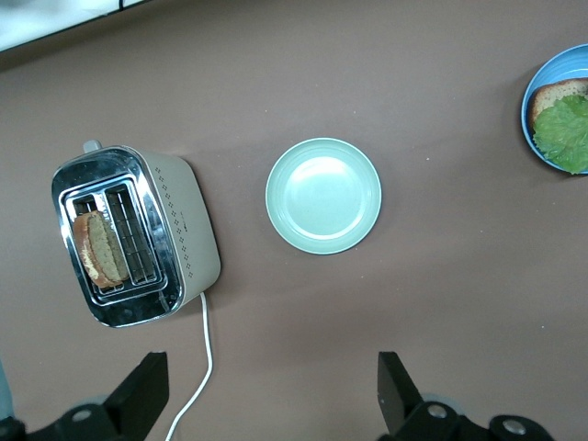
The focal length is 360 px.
1. Of two statements, 'the toaster is left of the centre' and 'the toaster is right of the centre', which is true, the second or the first?
the first
2. If I rotate the picture 270 degrees clockwise, is the gripper above or below the toaster?
above
